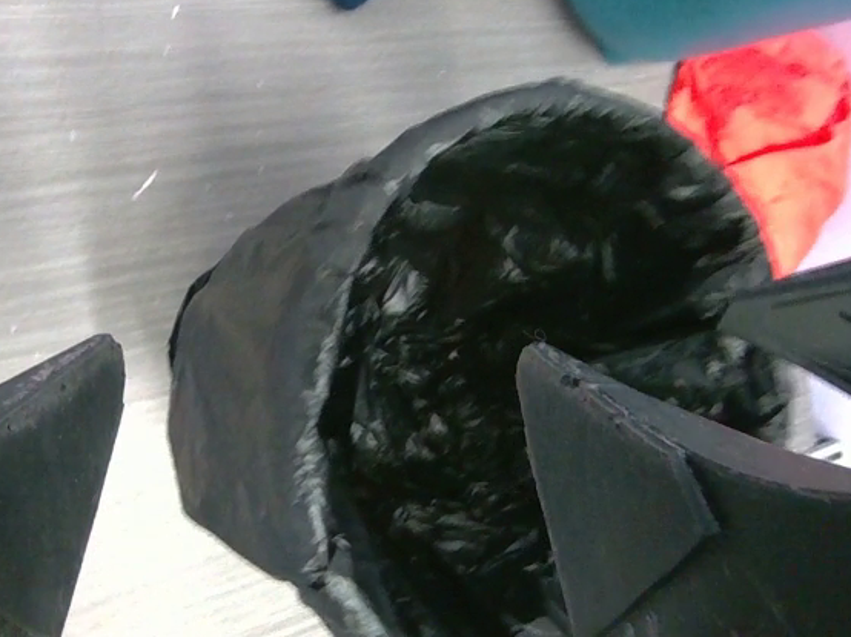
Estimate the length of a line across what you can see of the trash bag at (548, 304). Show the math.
Real size ≈ 24.3 cm
Edges: (252, 561), (711, 164)
Size in the image = √((711 - 252)² + (561 - 164)²) = 607 px
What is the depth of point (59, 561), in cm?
11.3
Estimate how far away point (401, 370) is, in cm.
44.5
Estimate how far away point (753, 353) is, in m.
0.305
